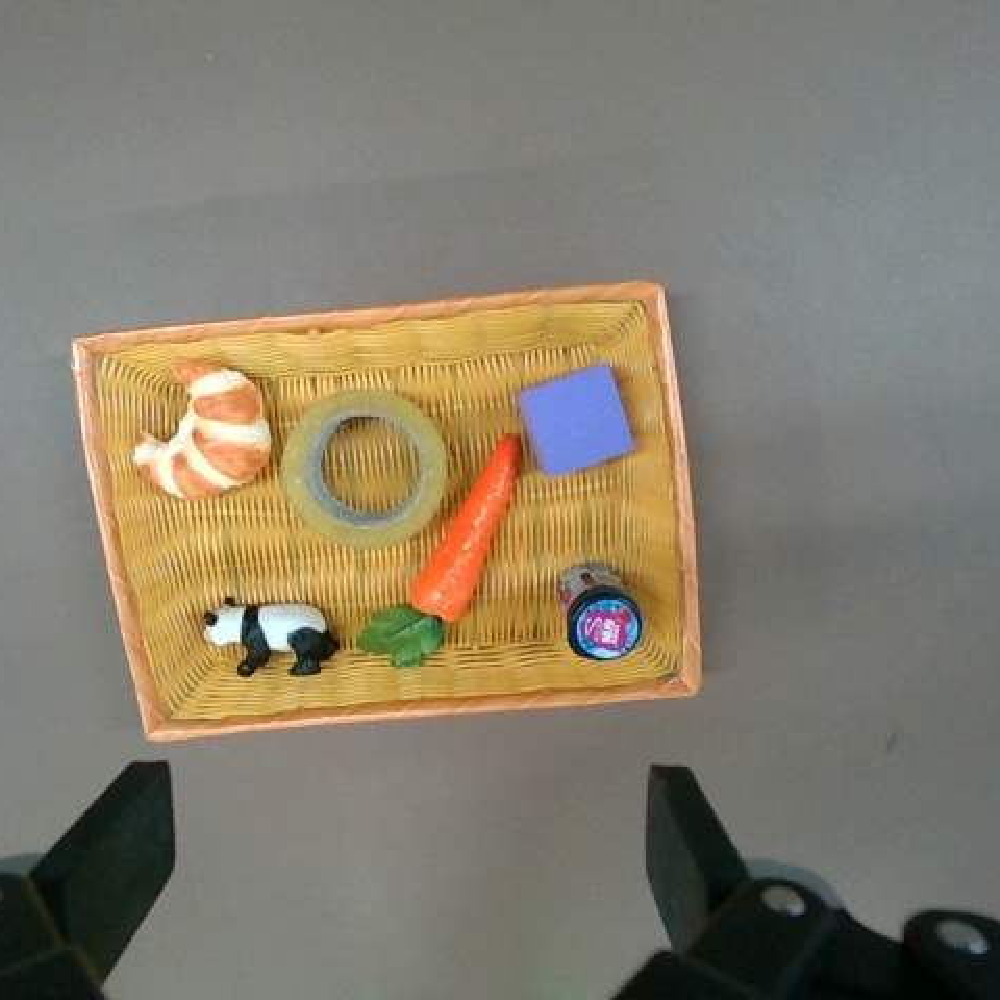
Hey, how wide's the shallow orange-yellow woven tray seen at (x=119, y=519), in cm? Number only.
27.9

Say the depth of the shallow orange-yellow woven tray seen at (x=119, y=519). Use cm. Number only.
55.9

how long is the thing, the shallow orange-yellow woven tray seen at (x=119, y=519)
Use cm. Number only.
39.7

